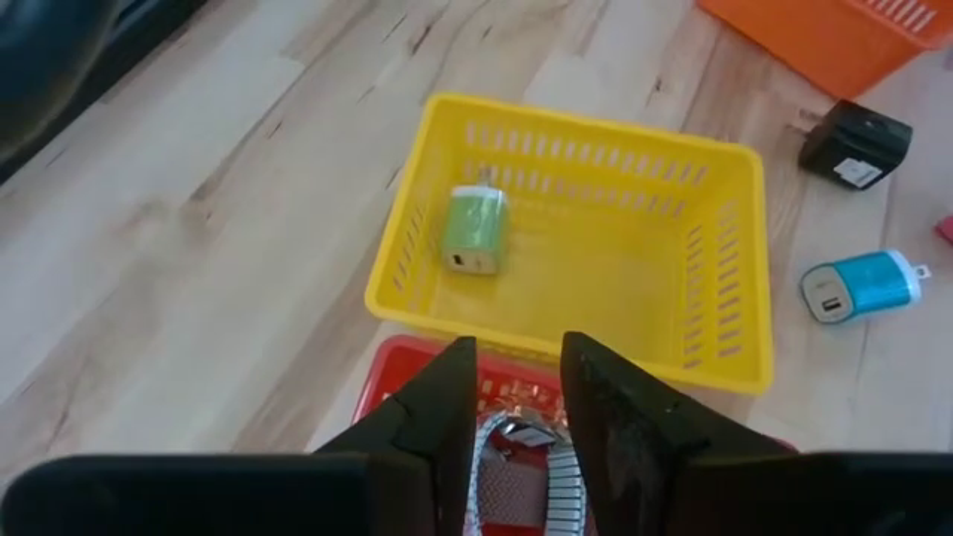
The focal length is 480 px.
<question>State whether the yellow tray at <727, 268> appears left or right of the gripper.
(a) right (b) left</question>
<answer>(a) right</answer>
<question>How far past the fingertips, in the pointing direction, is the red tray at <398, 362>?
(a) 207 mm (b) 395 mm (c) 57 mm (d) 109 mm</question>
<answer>(c) 57 mm</answer>
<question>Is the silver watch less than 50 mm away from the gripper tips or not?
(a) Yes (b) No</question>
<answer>(b) No</answer>
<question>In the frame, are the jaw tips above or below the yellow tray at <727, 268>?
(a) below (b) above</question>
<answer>(a) below</answer>
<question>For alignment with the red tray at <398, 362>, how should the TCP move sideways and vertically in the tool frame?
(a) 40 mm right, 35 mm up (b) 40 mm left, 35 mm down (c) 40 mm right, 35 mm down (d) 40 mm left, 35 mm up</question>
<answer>(b) 40 mm left, 35 mm down</answer>
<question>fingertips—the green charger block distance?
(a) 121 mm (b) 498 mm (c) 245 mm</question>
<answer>(a) 121 mm</answer>
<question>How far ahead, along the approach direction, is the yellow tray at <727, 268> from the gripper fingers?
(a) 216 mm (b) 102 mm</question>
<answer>(b) 102 mm</answer>
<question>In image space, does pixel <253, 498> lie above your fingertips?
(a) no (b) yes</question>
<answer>(a) no</answer>
